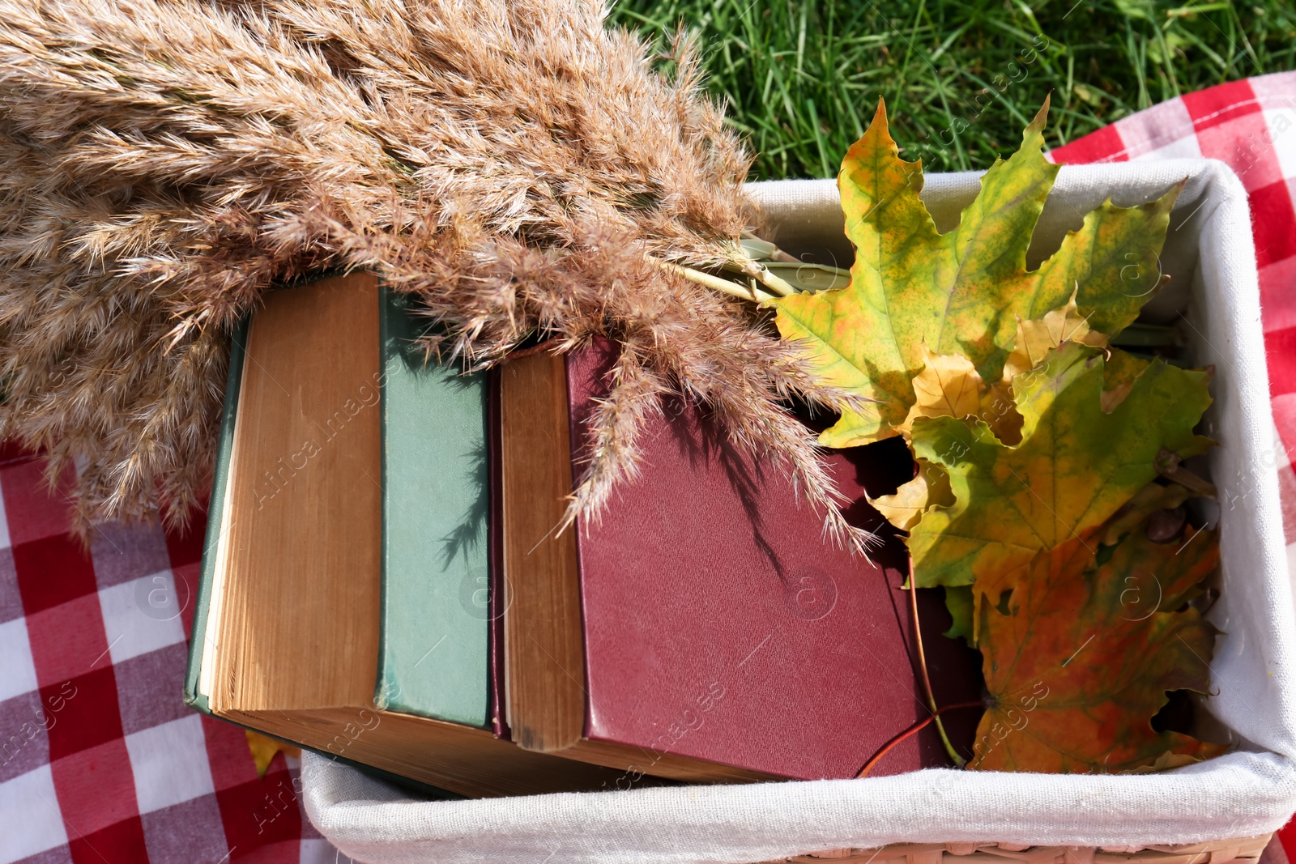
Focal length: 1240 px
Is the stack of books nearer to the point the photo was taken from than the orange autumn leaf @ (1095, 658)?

Yes

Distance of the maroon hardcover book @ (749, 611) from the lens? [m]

0.431

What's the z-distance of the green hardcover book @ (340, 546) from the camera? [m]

0.409

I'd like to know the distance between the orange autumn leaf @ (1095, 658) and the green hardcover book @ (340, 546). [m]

0.281

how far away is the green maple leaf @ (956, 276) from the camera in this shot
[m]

0.470

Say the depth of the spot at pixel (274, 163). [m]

0.397

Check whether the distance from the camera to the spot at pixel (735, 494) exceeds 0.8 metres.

No

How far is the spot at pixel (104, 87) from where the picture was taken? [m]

0.388

